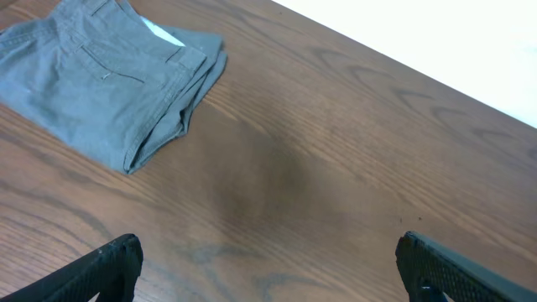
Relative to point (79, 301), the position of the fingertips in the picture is higher.
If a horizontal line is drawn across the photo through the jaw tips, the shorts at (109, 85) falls above it.
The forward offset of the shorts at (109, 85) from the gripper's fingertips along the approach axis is 14 inches.
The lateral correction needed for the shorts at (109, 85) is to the left.
